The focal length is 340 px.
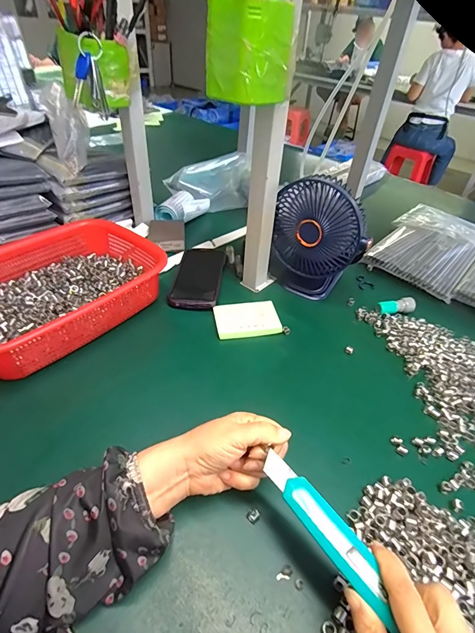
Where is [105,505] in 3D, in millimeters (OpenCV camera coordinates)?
(-100, 143, 258)

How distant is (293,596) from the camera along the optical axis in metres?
0.27

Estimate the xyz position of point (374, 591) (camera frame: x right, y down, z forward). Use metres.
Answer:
(0.092, 0.184, 0.221)

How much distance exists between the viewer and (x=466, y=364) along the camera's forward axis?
480 millimetres

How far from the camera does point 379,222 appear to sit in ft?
3.80

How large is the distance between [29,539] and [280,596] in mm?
199

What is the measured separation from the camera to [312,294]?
0.60 m

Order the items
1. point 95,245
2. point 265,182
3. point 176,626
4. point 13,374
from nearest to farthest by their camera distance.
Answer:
point 176,626 < point 13,374 < point 265,182 < point 95,245

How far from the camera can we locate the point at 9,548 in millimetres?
241

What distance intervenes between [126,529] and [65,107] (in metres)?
0.62

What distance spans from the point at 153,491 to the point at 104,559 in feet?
0.18

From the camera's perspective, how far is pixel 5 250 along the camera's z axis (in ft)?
1.72

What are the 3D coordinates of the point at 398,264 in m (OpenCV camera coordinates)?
(0.319, -0.103, 0.676)

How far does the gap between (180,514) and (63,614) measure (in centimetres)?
10.7

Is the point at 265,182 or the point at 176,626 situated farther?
the point at 265,182

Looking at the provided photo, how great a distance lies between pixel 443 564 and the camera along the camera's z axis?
0.950ft

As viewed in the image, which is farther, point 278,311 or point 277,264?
point 277,264

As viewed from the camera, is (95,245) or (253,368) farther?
(95,245)

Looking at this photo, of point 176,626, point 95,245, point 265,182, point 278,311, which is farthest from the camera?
point 95,245

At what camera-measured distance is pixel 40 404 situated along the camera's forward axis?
39.8 centimetres

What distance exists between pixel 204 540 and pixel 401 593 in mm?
164

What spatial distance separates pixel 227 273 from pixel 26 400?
1.172ft

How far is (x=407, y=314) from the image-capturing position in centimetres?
56.6
